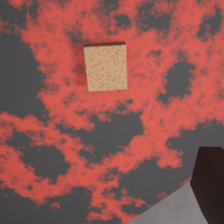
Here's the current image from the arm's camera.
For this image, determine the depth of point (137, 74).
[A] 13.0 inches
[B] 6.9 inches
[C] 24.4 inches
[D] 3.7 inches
A
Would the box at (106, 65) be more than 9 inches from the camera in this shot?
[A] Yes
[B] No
A
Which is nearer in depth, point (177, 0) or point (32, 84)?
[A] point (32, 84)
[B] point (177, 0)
B
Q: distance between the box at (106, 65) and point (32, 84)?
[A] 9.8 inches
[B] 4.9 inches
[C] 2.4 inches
B
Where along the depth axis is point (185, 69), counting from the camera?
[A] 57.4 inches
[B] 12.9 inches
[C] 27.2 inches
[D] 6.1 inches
B
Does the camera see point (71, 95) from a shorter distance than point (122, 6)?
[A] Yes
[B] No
B
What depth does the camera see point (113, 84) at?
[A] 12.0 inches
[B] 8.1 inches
A
